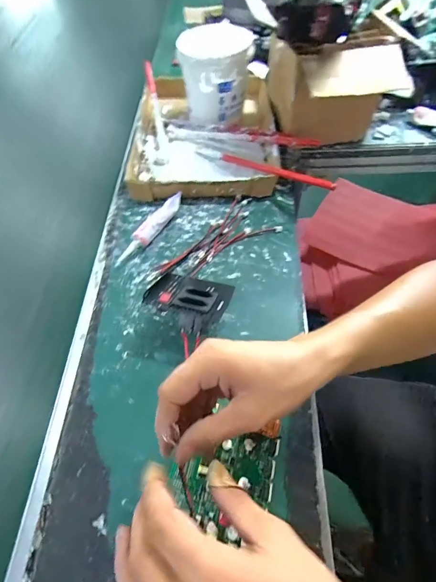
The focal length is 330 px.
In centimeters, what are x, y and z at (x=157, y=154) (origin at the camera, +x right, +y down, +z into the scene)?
(-10.8, -24.3, 59.5)

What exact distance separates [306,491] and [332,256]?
809 mm

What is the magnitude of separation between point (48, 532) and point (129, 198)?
1.465 feet

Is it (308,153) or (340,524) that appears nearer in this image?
(340,524)

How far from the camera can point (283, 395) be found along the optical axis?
227 mm

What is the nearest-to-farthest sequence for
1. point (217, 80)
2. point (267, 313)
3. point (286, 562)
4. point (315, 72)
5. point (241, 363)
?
point (286, 562) < point (241, 363) < point (267, 313) < point (315, 72) < point (217, 80)

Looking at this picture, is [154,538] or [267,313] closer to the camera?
[154,538]

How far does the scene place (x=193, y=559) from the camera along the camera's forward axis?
160mm

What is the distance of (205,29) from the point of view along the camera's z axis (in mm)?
589

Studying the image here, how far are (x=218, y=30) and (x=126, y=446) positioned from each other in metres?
0.68

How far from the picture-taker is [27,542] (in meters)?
0.30

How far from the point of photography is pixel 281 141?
545 millimetres

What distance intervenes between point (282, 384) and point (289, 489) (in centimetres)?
15.6

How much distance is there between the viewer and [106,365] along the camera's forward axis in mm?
384

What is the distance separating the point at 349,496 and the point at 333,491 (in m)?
0.02

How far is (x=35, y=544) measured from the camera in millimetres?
300

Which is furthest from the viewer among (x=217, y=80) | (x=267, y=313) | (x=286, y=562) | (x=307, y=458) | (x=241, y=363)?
(x=217, y=80)

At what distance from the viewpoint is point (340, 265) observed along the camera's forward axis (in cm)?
101.9

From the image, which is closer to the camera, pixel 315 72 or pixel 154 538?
pixel 154 538

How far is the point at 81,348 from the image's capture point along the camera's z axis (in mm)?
401

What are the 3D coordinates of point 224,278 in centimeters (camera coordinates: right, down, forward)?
(0.9, -1.7, 44.5)

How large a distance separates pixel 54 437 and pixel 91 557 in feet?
0.39

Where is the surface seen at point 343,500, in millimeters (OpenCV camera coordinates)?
(187, 311, 487)
